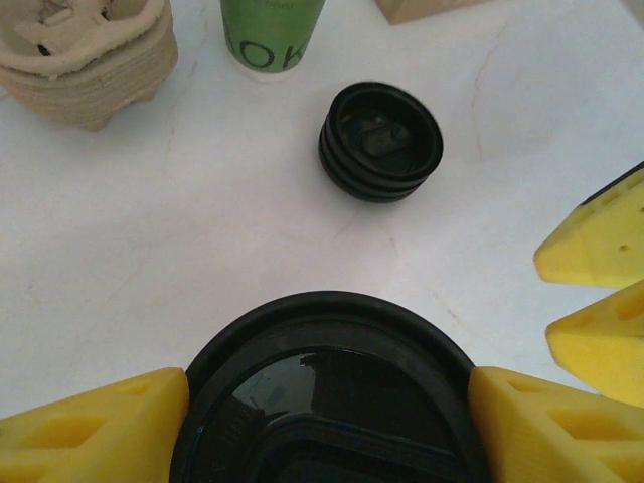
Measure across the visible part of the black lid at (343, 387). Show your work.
True size ≈ 6.6 cm
Opposite edges: (190, 387), (466, 387)
Apparent size = 466 − 190 = 276 px
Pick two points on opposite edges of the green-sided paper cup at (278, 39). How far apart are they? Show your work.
True size ≈ 6.3 cm
Opposite edges: (226, 39), (310, 39)
Apparent size = 310 − 226 = 84 px
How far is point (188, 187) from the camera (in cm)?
29.0
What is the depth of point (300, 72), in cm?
34.1
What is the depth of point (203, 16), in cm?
33.6
